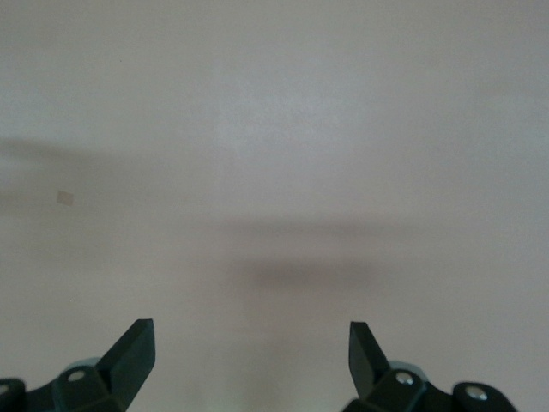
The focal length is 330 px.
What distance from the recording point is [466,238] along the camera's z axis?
57.2cm

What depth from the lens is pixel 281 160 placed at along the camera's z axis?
56.8cm

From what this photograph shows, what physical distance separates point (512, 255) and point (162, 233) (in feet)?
2.025

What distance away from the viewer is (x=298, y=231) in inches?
22.98

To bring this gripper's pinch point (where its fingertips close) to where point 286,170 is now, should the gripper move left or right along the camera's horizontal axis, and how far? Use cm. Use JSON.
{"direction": "right", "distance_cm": 2.7}

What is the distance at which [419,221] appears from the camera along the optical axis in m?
0.571

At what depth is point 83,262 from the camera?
61.1 cm

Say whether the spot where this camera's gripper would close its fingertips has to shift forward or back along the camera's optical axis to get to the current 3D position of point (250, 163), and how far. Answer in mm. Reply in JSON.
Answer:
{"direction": "forward", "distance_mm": 407}

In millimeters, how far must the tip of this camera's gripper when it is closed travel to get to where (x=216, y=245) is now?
441

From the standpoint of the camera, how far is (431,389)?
0.106m

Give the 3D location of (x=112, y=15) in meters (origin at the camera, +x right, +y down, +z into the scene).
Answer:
(-0.273, -0.319, 0.548)

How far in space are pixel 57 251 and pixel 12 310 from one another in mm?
153

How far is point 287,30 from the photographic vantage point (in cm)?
53.9

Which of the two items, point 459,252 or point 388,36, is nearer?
point 388,36

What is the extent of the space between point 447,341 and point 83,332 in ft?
2.234

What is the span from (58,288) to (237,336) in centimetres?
34.9

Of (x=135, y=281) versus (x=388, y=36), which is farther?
(x=135, y=281)

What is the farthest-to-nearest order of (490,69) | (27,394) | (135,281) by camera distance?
(135,281) → (490,69) → (27,394)

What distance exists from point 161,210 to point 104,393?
50.7 centimetres

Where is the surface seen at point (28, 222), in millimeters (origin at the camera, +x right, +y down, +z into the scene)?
(-456, 28, 605)

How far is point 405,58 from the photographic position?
536mm

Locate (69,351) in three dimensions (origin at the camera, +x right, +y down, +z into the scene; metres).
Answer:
(-0.401, 0.279, 0.637)

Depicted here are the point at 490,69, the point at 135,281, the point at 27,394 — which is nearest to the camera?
the point at 27,394

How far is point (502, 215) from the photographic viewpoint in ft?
1.850

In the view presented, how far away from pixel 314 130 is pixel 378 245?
0.228m

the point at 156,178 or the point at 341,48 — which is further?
the point at 156,178

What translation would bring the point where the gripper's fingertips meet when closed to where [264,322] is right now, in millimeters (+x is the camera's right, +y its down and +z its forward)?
(-11, 152, 446)
